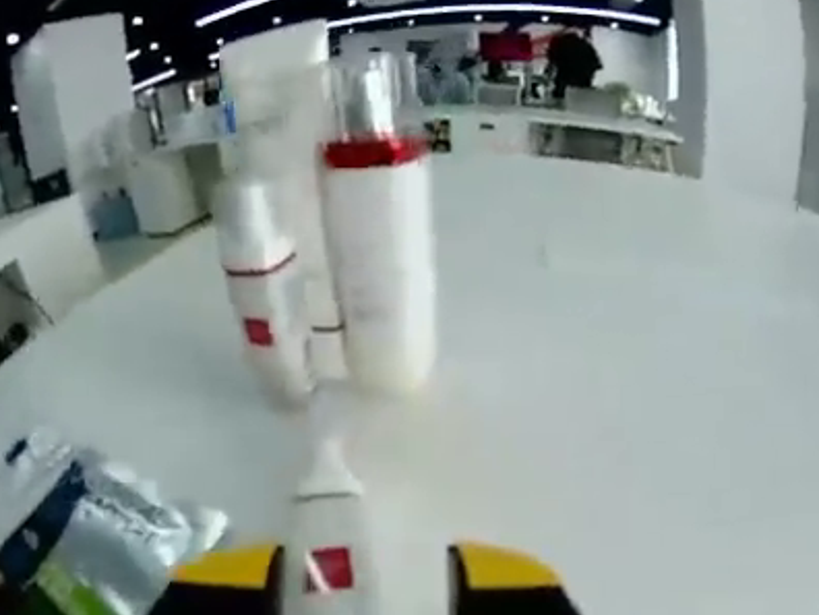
- I need the width of the shorter red-labelled bottle at pixel (259, 257). Round it. Tell me briefly.
- It's about 3 cm across.
